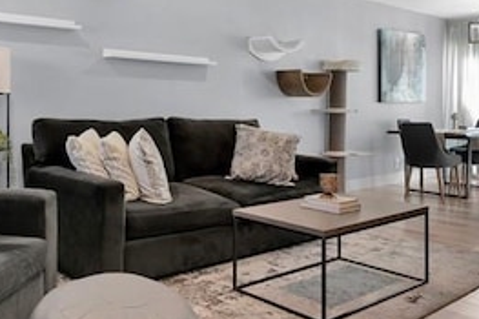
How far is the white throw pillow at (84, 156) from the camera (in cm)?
335.4
